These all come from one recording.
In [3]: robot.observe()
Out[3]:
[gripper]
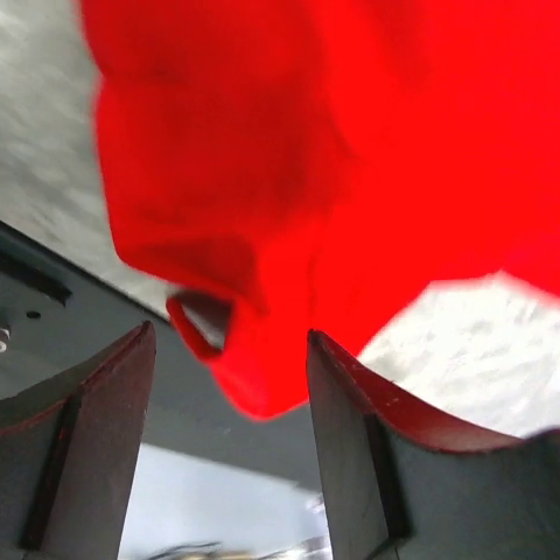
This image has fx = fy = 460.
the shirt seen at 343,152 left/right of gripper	Right
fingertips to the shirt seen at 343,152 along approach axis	0.062 m
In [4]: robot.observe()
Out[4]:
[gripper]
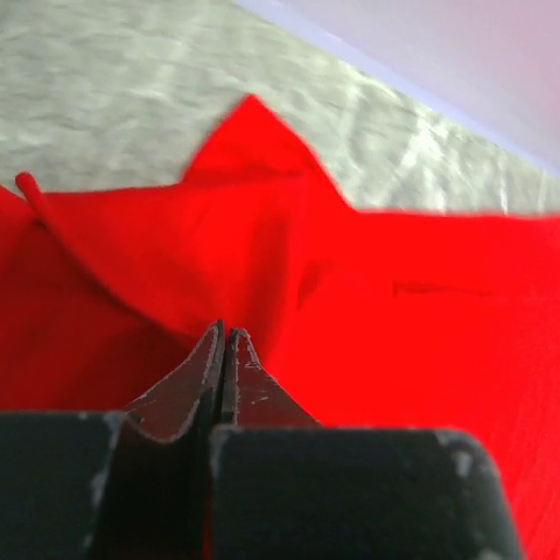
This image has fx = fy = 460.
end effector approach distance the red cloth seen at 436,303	0.119 m
